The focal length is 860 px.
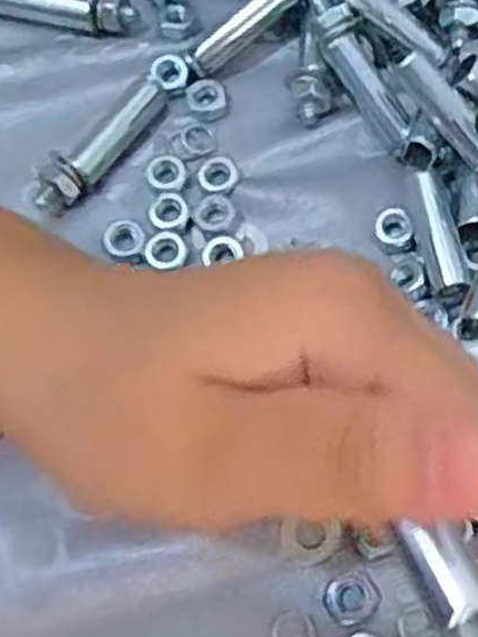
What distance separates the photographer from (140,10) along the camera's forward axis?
29.8cm

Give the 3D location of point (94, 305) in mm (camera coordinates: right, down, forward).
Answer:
(-30, -3, 184)

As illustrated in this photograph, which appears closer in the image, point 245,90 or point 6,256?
point 6,256

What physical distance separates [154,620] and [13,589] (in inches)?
1.53

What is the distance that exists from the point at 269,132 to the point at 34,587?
6.05 inches

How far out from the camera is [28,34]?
303mm

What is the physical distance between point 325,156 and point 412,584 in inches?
5.29

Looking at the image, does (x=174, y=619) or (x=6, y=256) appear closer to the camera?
(x=6, y=256)

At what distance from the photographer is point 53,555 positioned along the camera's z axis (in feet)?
0.787

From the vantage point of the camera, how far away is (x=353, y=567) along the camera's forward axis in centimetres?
23.2

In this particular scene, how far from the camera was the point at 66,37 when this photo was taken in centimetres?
30.0

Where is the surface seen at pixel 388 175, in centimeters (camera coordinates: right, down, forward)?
(4.8, -4.6, 27.0)

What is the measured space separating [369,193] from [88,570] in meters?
0.139

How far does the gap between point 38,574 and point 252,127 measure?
151 mm

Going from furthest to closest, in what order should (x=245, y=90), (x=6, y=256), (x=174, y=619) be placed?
(x=245, y=90) > (x=174, y=619) > (x=6, y=256)

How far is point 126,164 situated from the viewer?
28.1 cm

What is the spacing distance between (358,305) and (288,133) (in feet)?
0.452

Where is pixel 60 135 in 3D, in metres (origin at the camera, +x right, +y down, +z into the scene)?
(-0.057, -0.060, 0.286)

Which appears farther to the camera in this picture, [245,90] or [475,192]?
[245,90]

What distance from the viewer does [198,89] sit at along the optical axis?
0.286 meters

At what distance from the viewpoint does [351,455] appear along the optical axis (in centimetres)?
13.6

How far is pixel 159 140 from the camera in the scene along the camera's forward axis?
0.285 meters

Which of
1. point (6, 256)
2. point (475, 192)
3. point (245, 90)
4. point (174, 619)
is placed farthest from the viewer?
point (245, 90)
